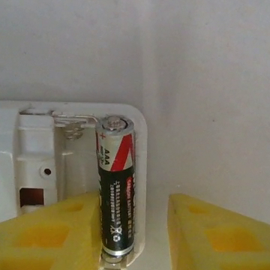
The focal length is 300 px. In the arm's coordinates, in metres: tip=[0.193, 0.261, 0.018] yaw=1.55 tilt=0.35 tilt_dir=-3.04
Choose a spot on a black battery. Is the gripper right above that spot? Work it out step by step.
Black battery: pixel (116, 184)
Where the gripper would land: (136, 207)
Gap right in the picture: about -0.005 m
Gap up in the picture: about 0.011 m
Picture right, in the arm's axes = (cos(yaw), sin(yaw)) = (cos(1.55), sin(1.55)) = (0.021, 1.000)
Picture up, in the arm's axes = (-sin(yaw), cos(yaw)) = (-1.000, 0.021)
Move = gap right * picture right + gap up * picture up = -0.005 * (0.021, 1.000) + 0.011 * (-1.000, 0.021) = (-0.011, -0.005) m
New position = tip + move = (0.193, 0.261) + (-0.011, -0.005) = (0.182, 0.256) m
Distance to move = sqrt((-0.011)^2 + (-0.005)^2) = 0.012 m
Lined up (within 0.02 m)? 0.012 < 0.02, so yes
